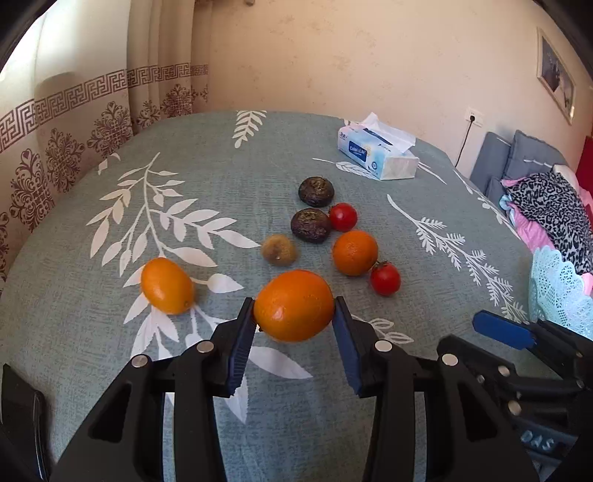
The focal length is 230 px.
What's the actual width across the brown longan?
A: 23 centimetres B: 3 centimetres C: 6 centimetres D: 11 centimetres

B

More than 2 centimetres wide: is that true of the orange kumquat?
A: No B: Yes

B

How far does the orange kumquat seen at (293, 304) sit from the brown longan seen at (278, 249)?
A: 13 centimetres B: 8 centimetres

B

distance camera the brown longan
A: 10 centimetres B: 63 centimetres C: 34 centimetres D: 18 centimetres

D

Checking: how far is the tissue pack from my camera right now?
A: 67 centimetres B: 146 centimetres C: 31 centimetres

C

